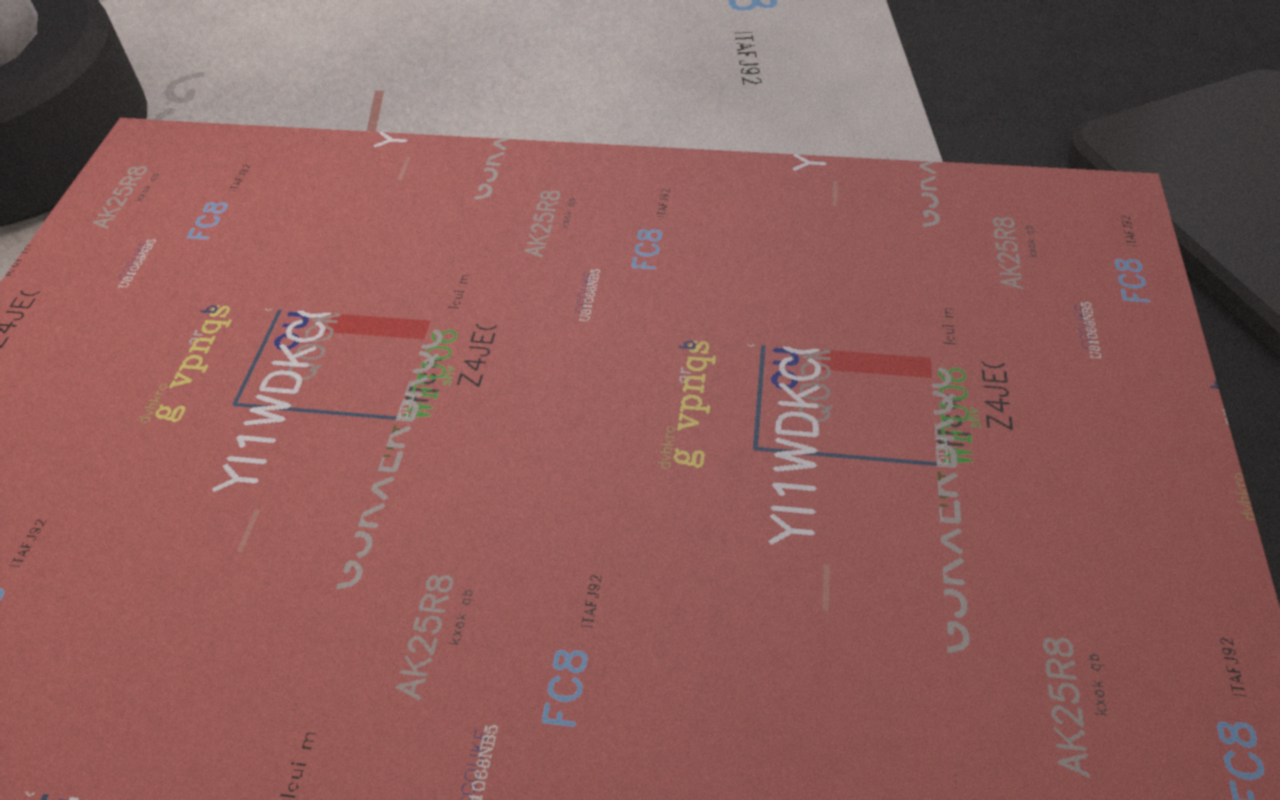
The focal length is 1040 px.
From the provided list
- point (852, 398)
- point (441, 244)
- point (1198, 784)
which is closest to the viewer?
point (1198, 784)

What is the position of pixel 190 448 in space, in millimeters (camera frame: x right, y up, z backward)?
(-83, -9, -192)

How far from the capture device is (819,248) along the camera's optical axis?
0.220 metres

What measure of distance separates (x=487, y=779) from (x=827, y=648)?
55mm

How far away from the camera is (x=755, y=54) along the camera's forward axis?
327mm

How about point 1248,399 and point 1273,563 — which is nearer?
point 1273,563

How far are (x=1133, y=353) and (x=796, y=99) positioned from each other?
146 mm

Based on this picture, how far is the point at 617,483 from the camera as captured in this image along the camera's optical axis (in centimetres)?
18.4

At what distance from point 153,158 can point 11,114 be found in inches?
1.99

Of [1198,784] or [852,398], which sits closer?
[1198,784]

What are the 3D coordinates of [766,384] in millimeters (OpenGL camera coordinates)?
(24, 3, -197)

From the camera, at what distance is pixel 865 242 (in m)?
0.221

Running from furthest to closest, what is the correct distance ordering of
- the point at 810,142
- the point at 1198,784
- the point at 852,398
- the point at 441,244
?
1. the point at 810,142
2. the point at 441,244
3. the point at 852,398
4. the point at 1198,784

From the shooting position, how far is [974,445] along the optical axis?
0.187m

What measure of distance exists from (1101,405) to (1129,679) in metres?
0.054

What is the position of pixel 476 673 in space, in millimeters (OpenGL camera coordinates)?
(-25, -43, -162)

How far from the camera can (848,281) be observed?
0.214 metres

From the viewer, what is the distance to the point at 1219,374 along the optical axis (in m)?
0.240

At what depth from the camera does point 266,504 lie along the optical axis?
184mm

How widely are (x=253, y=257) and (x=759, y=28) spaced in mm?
188

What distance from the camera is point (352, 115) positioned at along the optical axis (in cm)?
31.4

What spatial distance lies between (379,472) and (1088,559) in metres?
0.122

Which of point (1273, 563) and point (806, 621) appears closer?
point (806, 621)
